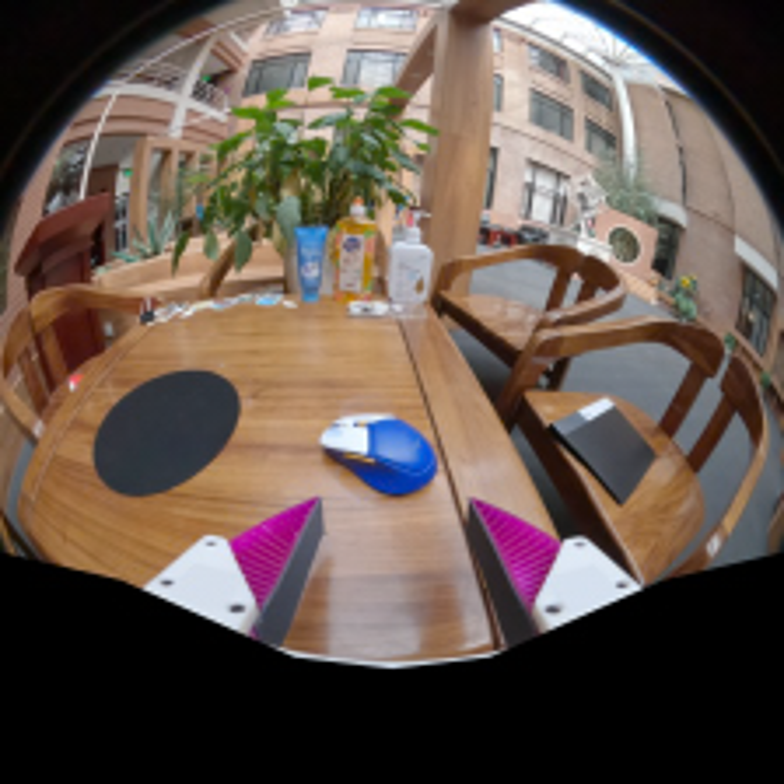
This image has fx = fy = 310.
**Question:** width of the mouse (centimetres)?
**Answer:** about 6.4 cm

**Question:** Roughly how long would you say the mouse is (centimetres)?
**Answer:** about 9.7 cm

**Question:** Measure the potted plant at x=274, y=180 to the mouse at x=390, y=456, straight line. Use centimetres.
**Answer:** about 98.1 cm

